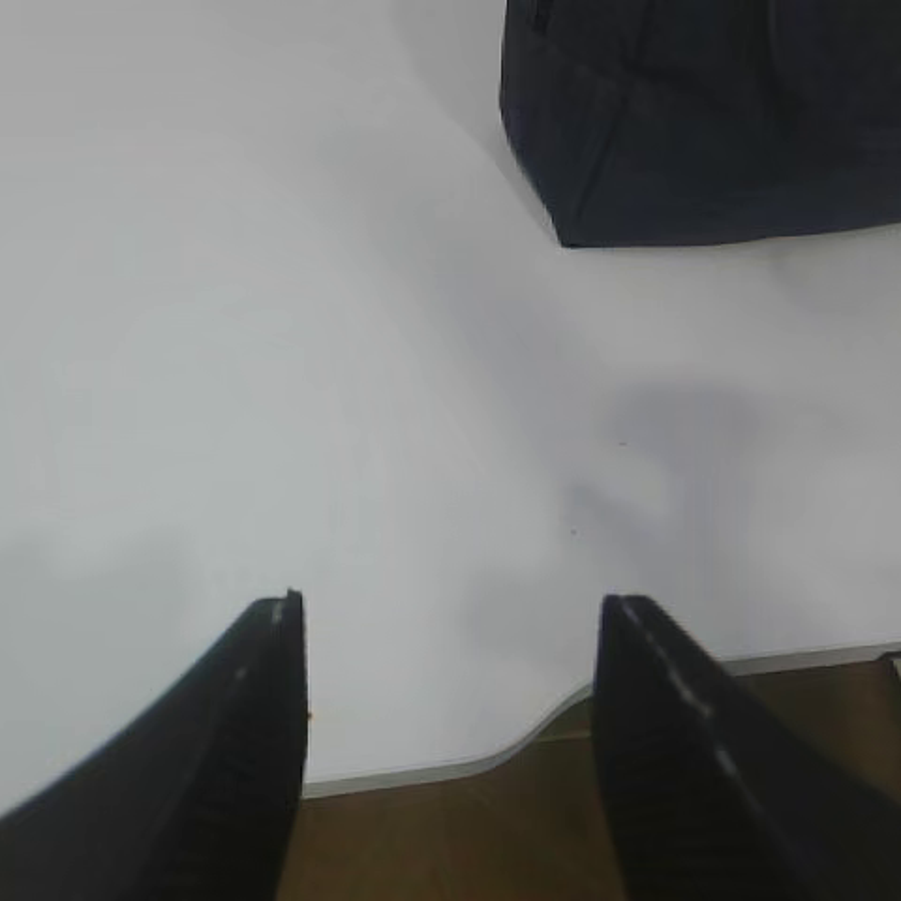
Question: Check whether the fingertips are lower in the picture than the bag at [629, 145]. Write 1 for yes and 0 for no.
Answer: 1

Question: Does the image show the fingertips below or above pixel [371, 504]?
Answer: below

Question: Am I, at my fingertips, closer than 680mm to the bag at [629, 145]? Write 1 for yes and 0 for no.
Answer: 1

